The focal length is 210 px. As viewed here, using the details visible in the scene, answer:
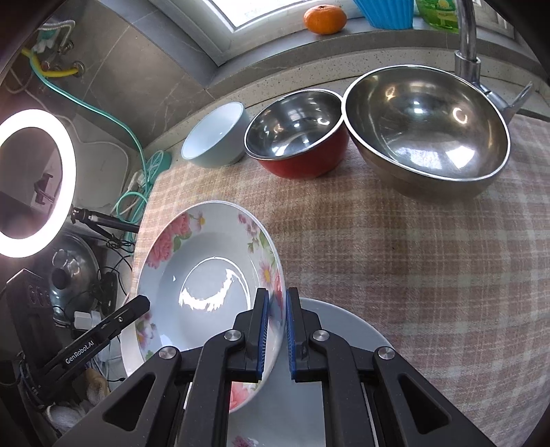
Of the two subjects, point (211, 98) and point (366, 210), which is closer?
point (366, 210)

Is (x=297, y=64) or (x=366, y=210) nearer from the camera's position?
(x=366, y=210)

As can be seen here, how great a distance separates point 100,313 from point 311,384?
635 millimetres

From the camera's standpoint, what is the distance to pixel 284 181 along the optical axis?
0.766 feet

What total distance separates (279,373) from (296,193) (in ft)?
0.567

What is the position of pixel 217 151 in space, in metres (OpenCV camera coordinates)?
(-0.072, -0.106, 0.237)

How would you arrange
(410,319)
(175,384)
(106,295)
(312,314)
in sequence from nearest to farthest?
1. (175,384)
2. (312,314)
3. (410,319)
4. (106,295)

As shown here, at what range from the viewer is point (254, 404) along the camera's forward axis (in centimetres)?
14.0

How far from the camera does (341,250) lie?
0.180m

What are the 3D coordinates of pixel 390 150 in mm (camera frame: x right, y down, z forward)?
(102, -79, 158)

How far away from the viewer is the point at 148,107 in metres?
0.374

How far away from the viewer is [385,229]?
165 mm

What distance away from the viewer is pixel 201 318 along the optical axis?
0.571ft

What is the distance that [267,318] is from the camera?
3.96 inches

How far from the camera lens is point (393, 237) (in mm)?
160

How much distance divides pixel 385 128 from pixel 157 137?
0.579 metres

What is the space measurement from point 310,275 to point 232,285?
0.230ft

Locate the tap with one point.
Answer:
(468,41)
